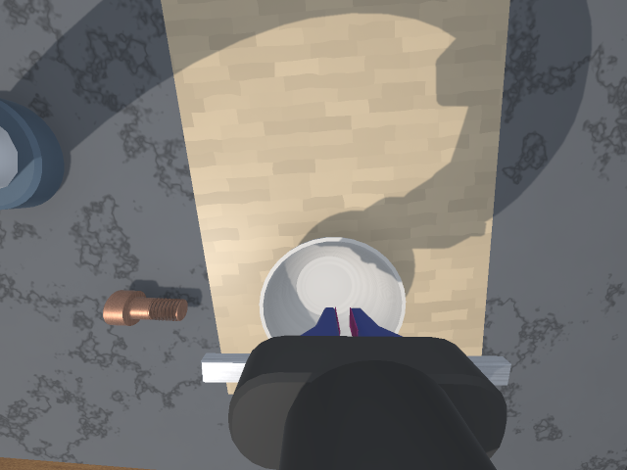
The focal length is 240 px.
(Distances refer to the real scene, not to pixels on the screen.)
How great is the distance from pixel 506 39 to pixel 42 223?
43.3cm

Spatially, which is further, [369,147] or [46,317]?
[46,317]

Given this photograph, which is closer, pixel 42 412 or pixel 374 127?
pixel 374 127

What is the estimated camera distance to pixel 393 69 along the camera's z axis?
19.6cm

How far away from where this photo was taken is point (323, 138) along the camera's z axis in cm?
20.6

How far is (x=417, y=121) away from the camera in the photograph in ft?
0.671

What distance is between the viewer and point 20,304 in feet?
0.763

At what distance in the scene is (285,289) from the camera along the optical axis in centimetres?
21.9

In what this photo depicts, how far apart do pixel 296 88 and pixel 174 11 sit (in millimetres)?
109

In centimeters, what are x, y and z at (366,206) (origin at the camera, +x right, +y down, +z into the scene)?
(4.9, -2.7, 21.8)

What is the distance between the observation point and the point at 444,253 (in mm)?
229

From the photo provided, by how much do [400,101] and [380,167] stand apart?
0.184 feet

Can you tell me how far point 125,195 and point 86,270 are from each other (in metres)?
0.086

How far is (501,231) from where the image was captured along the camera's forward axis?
226mm

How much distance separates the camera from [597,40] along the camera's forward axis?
0.194 meters

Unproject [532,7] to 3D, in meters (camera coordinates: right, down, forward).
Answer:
(0.174, -0.182, 0.189)

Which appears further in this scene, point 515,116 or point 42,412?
point 42,412
